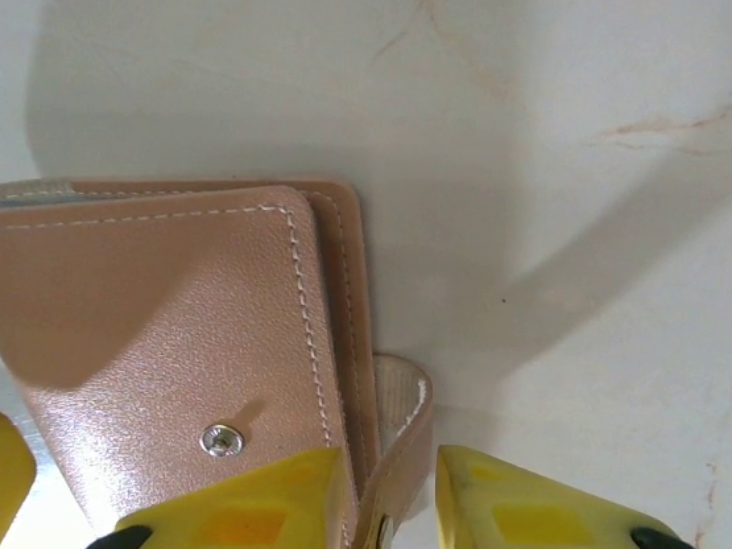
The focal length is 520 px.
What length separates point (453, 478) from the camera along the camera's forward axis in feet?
0.252

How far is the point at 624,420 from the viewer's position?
11.1 cm

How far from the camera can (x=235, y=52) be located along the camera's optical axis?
0.295ft

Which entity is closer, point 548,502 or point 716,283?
point 548,502

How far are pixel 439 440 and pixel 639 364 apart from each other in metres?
0.048

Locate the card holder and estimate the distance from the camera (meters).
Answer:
[162,314], 0.098 meters

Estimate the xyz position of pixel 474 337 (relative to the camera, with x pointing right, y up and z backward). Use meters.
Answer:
(0.023, -0.013, -0.108)

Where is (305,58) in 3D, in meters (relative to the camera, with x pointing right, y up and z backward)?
(-0.010, 0.036, -0.088)

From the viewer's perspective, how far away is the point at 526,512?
0.226 feet

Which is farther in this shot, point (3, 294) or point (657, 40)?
point (3, 294)

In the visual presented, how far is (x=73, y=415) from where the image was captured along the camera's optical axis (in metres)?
0.112

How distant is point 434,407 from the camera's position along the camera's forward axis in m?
0.118

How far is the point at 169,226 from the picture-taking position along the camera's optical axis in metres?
0.091

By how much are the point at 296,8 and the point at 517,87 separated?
38 millimetres

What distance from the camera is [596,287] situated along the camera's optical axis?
98 millimetres

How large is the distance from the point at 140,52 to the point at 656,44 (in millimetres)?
85
